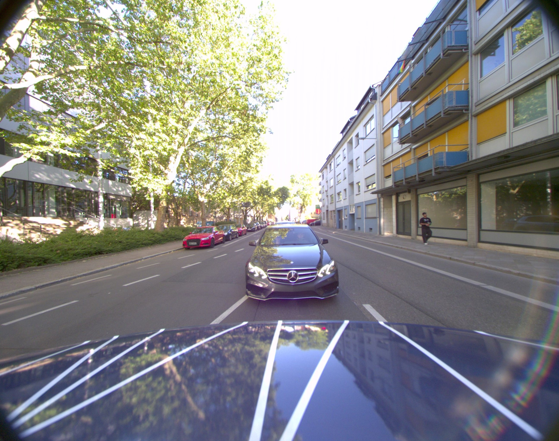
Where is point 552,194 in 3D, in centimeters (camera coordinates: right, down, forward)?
(2064, -211, 1492)

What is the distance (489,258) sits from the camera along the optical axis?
734 centimetres

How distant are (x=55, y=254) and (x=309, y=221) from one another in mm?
54354

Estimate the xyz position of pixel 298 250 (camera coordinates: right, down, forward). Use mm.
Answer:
(427, 682, 4724)

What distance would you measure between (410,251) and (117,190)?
106 ft

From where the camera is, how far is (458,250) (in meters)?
9.24

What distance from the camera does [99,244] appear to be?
10.1 meters

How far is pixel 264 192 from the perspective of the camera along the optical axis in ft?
122

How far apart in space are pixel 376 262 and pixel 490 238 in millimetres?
5219

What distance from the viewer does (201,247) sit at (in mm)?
11779

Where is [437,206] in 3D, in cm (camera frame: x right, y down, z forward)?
(1021, -106, 1277)

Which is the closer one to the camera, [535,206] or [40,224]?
[535,206]

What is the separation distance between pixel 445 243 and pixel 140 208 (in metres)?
49.3

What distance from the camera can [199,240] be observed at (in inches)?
466

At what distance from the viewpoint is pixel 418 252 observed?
9.41 m

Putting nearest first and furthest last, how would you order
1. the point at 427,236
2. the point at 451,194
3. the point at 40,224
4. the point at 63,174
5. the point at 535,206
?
the point at 427,236
the point at 451,194
the point at 535,206
the point at 40,224
the point at 63,174

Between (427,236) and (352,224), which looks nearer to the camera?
(427,236)

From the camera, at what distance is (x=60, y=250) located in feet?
26.7

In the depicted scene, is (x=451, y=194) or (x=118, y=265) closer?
(x=118, y=265)

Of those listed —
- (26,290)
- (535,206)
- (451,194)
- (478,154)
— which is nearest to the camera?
(26,290)

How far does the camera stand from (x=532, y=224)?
12.7 meters

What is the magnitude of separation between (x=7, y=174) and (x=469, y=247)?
18.4 metres

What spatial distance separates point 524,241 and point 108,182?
115 ft
